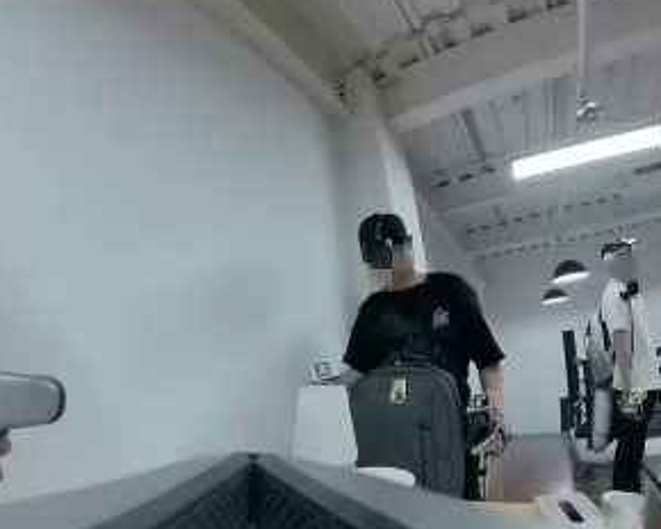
- Checking: how far is the surface at x=320, y=204 from my camera right now? Roughly is fine.
- 1.7m
- Please verify whether the lens is less than 9.4m from the surface at x=557, y=329.
- yes
- I wonder if the surface at x=329, y=304 is further away from the camera than the surface at x=183, y=425.
- yes
- I'd like the distance from the camera to the surface at x=377, y=17. Roughly is fine.
- 1.8m
- the depth at the surface at x=299, y=249? Roughly is fine.
- 1.4m
